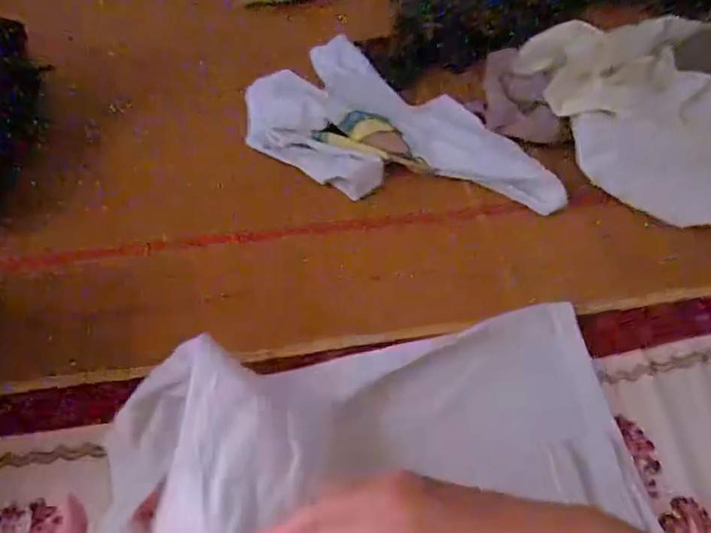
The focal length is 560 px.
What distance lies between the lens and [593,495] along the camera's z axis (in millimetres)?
439

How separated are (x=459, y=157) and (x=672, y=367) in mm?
335

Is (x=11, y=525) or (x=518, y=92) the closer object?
(x=11, y=525)

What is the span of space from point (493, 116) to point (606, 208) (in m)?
0.19

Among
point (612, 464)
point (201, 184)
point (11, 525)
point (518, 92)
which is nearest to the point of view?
point (11, 525)

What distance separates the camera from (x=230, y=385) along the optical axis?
40.5 cm

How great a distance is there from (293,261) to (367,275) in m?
0.09

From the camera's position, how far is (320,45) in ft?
2.57

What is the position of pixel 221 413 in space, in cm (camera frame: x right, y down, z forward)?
(-9.4, 10.4, 39.4)

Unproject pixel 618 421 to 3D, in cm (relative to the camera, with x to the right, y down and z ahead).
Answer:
(22.4, 13.2, 47.5)

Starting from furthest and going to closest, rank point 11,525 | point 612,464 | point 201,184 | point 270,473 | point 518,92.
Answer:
point 518,92 → point 201,184 → point 612,464 → point 11,525 → point 270,473

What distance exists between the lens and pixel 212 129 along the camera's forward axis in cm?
69.3

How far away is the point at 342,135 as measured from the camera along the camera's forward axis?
649 millimetres

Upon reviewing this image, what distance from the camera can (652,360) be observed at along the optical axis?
516 mm

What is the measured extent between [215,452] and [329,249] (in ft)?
0.98

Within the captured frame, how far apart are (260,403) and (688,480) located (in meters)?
0.36

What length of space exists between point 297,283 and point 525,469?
0.972 ft

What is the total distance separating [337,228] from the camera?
63.4cm

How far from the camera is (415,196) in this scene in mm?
642

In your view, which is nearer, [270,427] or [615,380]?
[270,427]

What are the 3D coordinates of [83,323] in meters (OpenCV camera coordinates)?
(-0.245, 0.051, 0.505)

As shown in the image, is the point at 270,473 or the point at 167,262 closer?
the point at 270,473

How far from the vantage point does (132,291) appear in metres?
0.55
